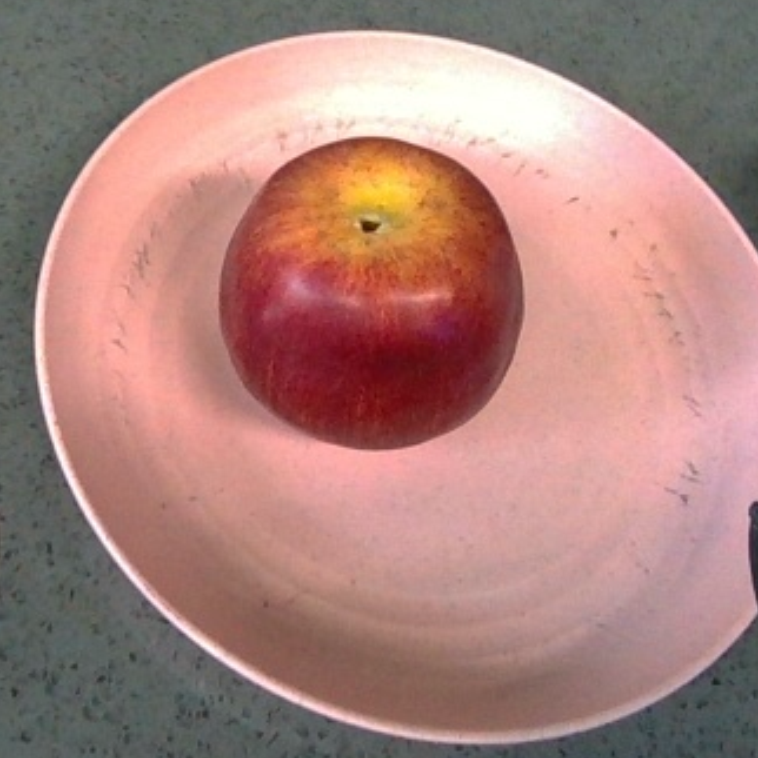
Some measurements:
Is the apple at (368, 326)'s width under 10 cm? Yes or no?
Yes.

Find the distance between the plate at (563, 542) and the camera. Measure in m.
0.259 m.

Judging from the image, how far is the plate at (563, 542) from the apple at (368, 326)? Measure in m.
0.095 m.

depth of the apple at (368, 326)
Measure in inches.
8.4 in.

